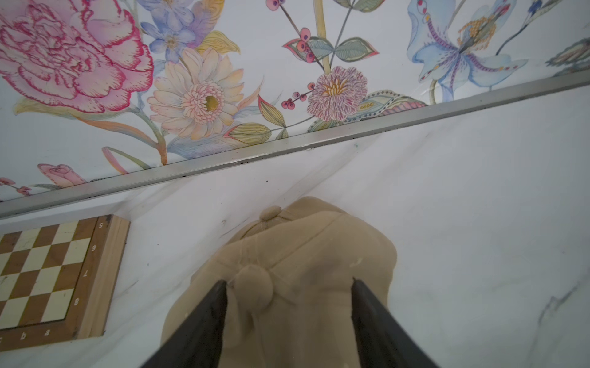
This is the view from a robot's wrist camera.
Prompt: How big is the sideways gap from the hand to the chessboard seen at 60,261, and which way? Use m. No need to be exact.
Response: 0.25 m left

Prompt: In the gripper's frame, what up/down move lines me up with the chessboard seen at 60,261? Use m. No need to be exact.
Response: 0.09 m down

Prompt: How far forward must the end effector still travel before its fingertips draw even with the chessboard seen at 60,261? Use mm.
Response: around 99 mm

